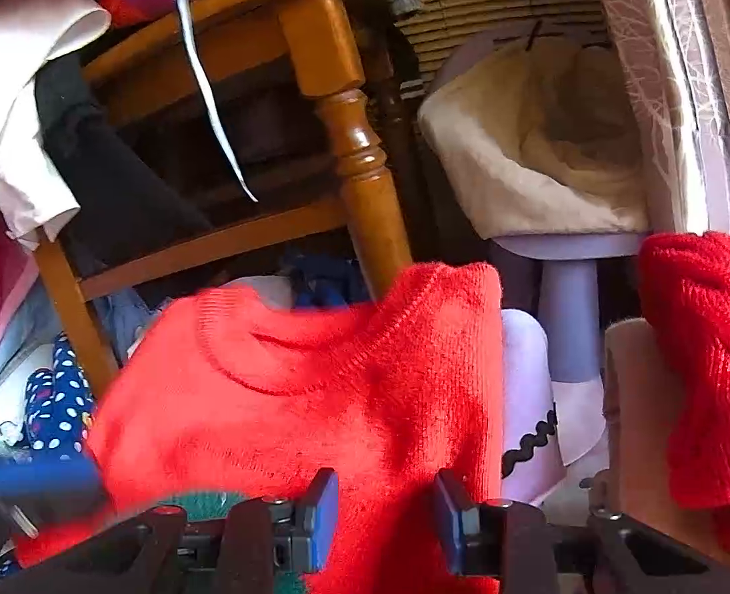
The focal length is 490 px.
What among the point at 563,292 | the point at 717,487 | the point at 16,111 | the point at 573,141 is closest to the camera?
the point at 717,487

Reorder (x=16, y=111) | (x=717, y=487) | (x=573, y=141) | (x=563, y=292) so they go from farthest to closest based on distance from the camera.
(x=573, y=141)
(x=563, y=292)
(x=16, y=111)
(x=717, y=487)

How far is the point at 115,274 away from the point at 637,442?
464mm

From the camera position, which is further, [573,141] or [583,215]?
[573,141]

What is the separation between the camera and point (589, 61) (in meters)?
0.523

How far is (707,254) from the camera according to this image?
0.612 feet

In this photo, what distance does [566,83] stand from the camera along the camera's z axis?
1.739 feet

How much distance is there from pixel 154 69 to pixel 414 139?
393 millimetres

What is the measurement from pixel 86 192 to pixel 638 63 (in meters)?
0.455

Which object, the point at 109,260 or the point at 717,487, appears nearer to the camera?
the point at 717,487

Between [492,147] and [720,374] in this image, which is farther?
[492,147]

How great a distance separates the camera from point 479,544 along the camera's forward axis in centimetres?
9.2

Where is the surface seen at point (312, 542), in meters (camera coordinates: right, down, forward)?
(-0.011, 0.049, 0.091)

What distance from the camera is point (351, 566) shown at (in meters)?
0.137

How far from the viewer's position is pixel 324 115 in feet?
1.192

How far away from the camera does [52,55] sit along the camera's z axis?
30.3 centimetres

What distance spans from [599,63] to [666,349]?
46.9cm

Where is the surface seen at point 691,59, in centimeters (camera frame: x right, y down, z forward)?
(25.9, -20.5, 30.7)

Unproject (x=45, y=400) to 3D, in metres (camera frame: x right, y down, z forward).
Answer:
(-0.335, 0.095, 0.433)

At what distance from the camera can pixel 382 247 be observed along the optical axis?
402 millimetres

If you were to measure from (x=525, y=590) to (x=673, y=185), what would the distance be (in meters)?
0.371

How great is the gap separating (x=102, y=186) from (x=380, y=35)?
1.265 feet

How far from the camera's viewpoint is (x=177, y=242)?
44.1 centimetres
